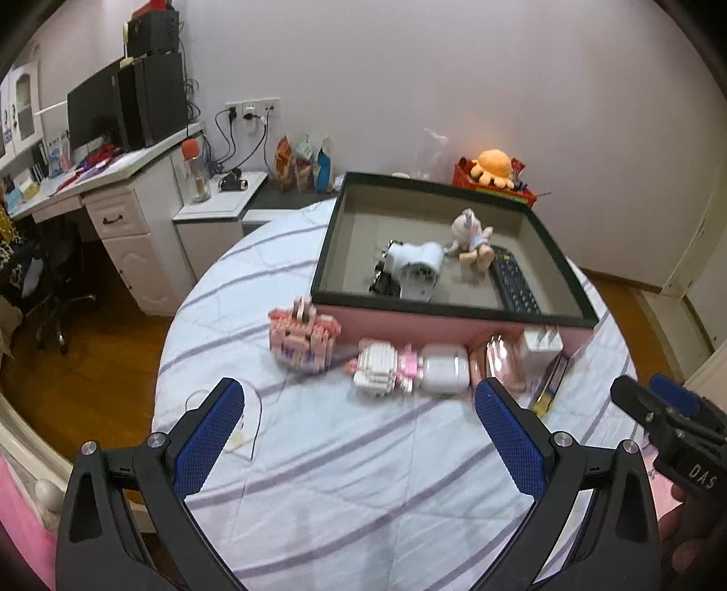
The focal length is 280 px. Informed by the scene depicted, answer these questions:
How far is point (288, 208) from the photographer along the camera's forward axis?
99.0 centimetres

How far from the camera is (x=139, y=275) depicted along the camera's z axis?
0.90 metres

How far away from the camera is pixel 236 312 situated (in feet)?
0.84

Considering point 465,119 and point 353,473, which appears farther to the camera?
point 465,119

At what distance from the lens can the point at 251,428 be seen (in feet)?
0.60

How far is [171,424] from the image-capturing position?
173mm

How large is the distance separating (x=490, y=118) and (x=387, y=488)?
129.7 centimetres

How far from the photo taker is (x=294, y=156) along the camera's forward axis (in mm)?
999

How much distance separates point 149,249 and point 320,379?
97.3 cm

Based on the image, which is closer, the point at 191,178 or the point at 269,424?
the point at 269,424

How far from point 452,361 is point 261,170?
1.24m

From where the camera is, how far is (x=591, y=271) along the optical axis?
147.9cm

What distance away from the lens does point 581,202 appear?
3.723 ft

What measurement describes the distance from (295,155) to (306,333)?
102.1 centimetres

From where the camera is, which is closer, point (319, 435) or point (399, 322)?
point (319, 435)

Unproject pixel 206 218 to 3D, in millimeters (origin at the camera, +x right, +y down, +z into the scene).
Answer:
(-555, -297, 896)

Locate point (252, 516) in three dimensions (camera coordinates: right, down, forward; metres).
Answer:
(-0.070, 0.147, 0.137)

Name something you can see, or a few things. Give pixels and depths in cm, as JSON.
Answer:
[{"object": "white case", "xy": [445, 371], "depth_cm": 21.4}, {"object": "pig doll", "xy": [470, 237], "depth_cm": 31.1}, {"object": "black remote", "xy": [514, 282], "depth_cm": 28.8}, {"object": "pink brick model", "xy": [302, 339], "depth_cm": 20.0}, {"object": "white adapter", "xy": [540, 345], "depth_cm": 19.9}]
